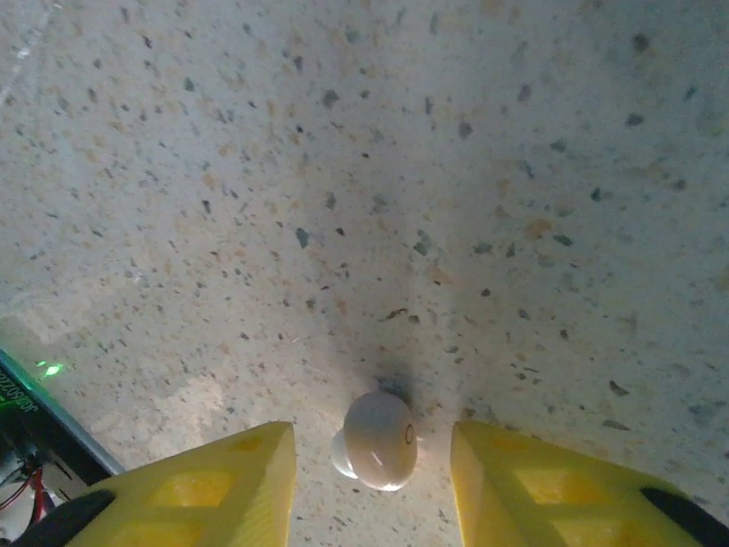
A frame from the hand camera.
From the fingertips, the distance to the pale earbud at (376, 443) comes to 0.3cm.
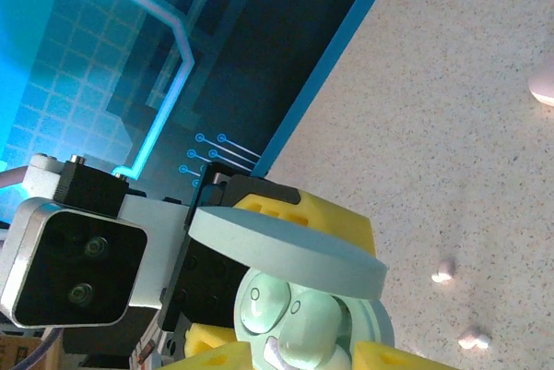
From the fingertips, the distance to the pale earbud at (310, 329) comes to 0.9cm.
